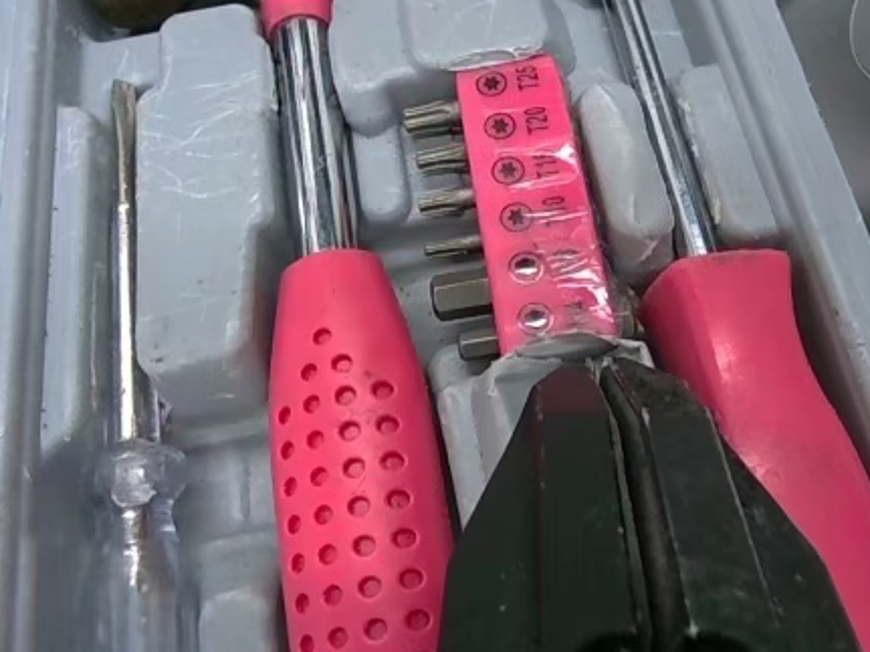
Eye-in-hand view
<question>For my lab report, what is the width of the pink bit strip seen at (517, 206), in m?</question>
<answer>about 0.016 m</answer>
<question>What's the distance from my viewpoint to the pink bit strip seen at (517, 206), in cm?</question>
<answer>about 11.0 cm</answer>
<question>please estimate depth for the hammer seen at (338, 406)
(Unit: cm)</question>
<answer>about 9.9 cm</answer>
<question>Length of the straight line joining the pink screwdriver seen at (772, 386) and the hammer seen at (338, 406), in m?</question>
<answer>about 0.054 m</answer>
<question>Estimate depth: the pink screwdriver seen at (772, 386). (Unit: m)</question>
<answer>about 0.098 m</answer>
